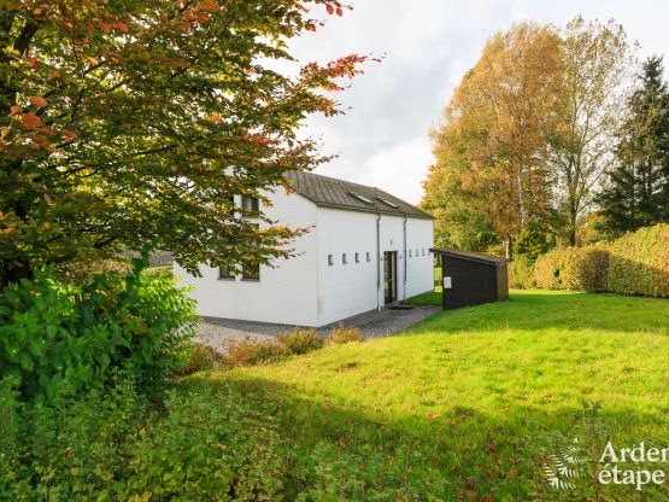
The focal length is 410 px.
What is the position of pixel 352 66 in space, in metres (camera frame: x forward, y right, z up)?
(4.52, 0.20, 2.04)

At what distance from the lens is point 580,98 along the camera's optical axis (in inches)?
1012

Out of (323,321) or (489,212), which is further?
(489,212)

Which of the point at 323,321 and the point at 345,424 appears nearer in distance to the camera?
the point at 345,424

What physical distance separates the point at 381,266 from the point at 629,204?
65.3ft

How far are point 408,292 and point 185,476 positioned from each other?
68.0ft

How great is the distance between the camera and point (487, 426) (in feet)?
15.9

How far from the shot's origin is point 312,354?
30.6 ft

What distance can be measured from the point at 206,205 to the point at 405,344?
19.3 ft

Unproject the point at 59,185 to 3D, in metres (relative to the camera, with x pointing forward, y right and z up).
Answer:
(4.25, -2.95, 0.70)

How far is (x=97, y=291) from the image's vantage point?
14.3ft

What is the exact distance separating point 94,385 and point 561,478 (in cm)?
416

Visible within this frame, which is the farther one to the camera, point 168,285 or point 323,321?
point 323,321

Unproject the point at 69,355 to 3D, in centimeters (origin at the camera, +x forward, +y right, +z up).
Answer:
(364, -243, -96)

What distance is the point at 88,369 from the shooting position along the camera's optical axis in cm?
375

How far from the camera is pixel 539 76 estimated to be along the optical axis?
24426 millimetres

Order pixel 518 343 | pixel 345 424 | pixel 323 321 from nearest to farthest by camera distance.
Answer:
1. pixel 345 424
2. pixel 518 343
3. pixel 323 321

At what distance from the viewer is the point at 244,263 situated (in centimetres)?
532

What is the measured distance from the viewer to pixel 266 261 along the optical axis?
5109 millimetres

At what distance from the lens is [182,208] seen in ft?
15.3

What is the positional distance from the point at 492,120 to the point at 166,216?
2655 centimetres

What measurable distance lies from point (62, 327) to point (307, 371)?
4.77 meters

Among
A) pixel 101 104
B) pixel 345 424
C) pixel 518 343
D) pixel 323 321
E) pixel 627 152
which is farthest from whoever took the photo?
pixel 627 152
